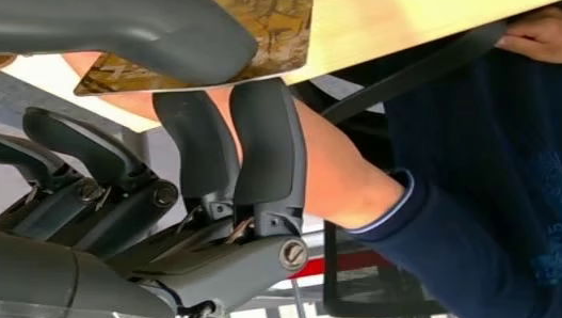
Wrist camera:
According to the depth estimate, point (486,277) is 51cm from the camera.
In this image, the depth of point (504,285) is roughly 52cm.
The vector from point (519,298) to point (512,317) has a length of 2cm.
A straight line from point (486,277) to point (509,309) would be 5cm long.
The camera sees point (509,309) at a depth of 53cm.
